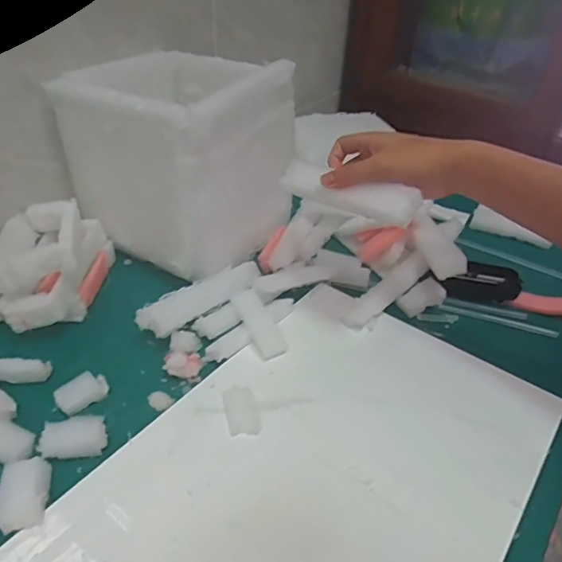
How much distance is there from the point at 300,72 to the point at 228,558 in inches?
33.94

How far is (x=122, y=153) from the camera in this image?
54.6 cm

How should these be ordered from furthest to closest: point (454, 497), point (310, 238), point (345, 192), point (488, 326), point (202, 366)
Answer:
point (310, 238), point (488, 326), point (202, 366), point (345, 192), point (454, 497)

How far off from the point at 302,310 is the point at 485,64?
76.5cm

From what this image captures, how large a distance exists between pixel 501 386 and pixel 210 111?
40.8 centimetres

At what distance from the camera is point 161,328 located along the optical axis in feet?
1.748

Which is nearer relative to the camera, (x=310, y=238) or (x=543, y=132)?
(x=310, y=238)

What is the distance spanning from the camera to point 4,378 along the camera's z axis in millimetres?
495

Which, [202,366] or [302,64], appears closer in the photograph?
[202,366]

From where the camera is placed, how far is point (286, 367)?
0.522 m

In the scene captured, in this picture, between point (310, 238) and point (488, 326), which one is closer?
point (488, 326)

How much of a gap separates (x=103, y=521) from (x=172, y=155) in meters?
0.345

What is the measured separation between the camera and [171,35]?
27.99 inches

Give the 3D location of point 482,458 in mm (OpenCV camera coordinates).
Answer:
(183, 161, 453)

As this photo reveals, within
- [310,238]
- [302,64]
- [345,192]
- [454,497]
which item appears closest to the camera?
[454,497]

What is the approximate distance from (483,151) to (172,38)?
496 mm

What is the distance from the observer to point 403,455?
45.2 cm

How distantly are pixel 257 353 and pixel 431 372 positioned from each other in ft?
0.610

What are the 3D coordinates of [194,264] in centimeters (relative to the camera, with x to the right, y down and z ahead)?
(-10.4, -2.0, 60.6)

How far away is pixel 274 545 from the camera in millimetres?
385

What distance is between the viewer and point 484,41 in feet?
3.279

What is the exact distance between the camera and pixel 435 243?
60.0 centimetres

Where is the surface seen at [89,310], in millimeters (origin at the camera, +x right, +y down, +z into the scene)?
(-229, 35, 600)
